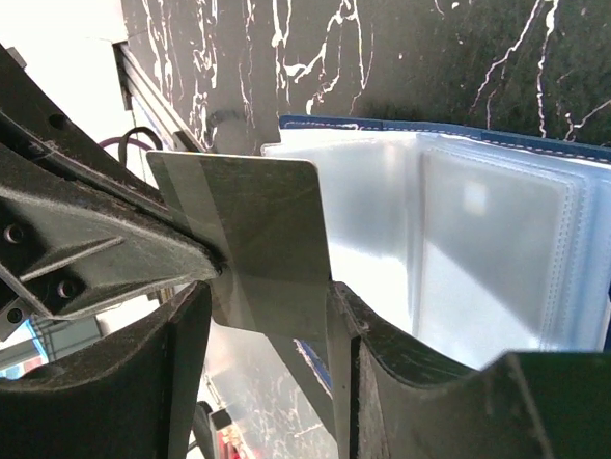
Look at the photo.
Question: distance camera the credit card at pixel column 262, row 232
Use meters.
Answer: Relative to the camera, the credit card at pixel column 262, row 232 sits at a depth of 0.142 meters.

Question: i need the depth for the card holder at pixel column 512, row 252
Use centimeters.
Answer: Looking through the camera, the card holder at pixel column 512, row 252 is about 13.9 centimeters away.

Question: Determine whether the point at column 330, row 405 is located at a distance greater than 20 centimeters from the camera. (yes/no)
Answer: Yes

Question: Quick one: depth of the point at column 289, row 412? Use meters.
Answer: Looking through the camera, the point at column 289, row 412 is about 0.429 meters away.

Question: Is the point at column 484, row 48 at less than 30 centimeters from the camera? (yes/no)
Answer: Yes

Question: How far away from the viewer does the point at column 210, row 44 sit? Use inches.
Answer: Along the camera's viewing axis, the point at column 210, row 44 is 12.9 inches out.

